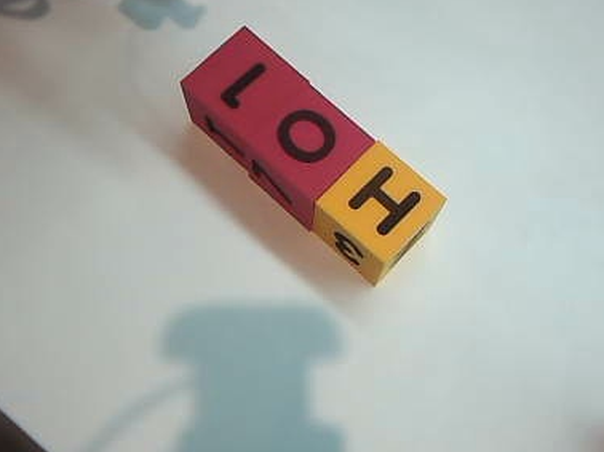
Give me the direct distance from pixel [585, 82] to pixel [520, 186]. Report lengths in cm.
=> approx. 9 centimeters
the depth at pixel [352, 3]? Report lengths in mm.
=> approx. 474 millimeters
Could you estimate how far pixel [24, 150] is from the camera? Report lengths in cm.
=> approx. 44 centimeters
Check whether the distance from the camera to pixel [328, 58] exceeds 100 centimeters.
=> no
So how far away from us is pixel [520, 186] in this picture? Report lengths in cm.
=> approx. 44 centimeters
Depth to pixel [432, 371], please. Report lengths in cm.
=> approx. 40 centimeters
